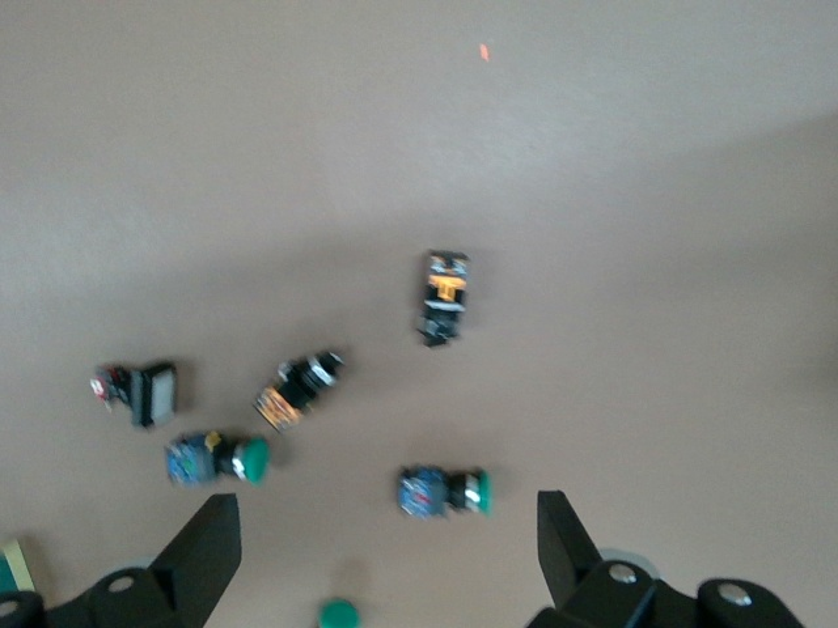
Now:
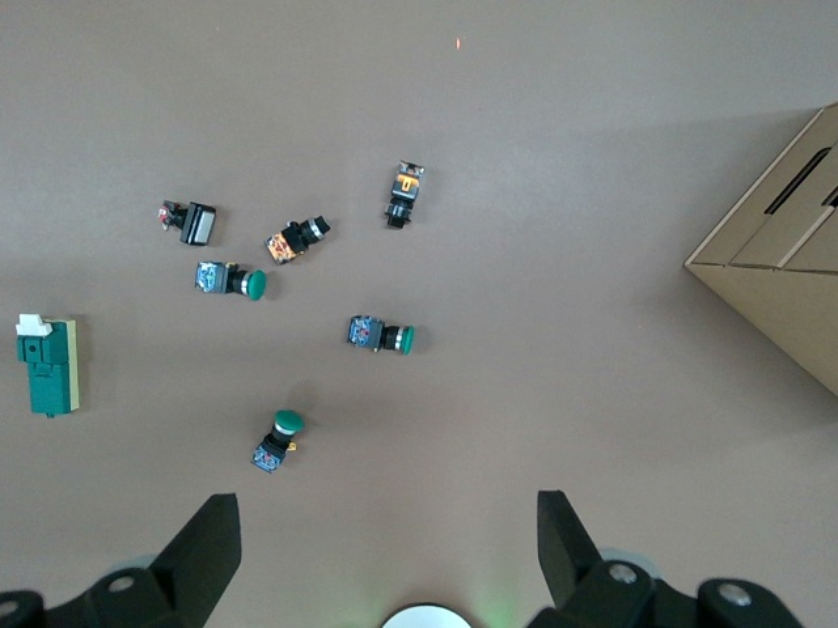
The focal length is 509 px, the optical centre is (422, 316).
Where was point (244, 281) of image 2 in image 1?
[237, 461]
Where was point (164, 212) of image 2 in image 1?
[99, 386]
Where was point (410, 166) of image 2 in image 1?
[446, 261]
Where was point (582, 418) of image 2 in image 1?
[731, 536]
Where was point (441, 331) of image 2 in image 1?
[525, 465]
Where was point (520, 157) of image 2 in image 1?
[603, 207]
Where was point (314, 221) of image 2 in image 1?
[318, 359]
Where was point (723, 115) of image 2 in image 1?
out of view
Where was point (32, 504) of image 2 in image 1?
out of view
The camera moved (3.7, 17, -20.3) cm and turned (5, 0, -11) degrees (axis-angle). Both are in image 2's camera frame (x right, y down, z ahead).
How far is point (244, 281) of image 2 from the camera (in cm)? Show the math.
Match in image 1: (237, 461)
Lens distortion: small
Corrected for the turn = (237, 461) rotated by (-5, 0, 11) degrees = (203, 471)
Disparity in y = 471 − 281 = 190 px
Pixels from centre = 471 − 316 = 155 px
Depth = (focal length × move down − pixels from centre × move ahead) / disparity = (509 × 17 − 155 × (-20.3)) / 190 = (8653 − (-3146.5)) / 190 = 11799.5 / 190 = 62.1 cm
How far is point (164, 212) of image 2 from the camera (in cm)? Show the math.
Match in image 1: (99, 386)
Lens distortion: small
Corrected for the turn = (99, 386) rotated by (-5, 0, 11) degrees = (84, 368)
Disparity in y = 368 − 212 = 156 px
Pixels from centre = 368 − 316 = 52 px
Depth = (focal length × move down − pixels from centre × move ahead) / disparity = (509 × 17 − 52 × (-20.3)) / 156 = (8653 − (-1055.6)) / 156 = 9708.6 / 156 = 62.2 cm
